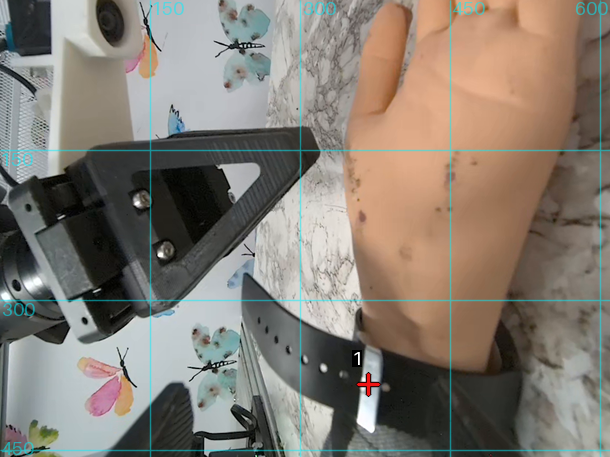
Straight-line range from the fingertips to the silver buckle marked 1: 2.4 centimeters.
